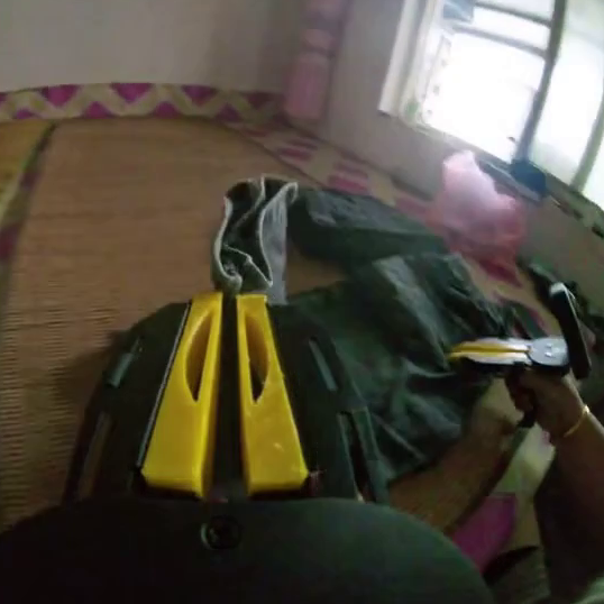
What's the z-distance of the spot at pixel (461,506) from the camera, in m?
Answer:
0.385 m
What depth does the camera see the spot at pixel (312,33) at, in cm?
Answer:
150.4 cm
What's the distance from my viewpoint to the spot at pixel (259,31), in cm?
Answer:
154.8 cm
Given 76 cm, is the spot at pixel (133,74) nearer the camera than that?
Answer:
nope
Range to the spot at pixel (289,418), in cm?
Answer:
7.6 cm
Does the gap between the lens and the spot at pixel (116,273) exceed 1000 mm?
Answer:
nope
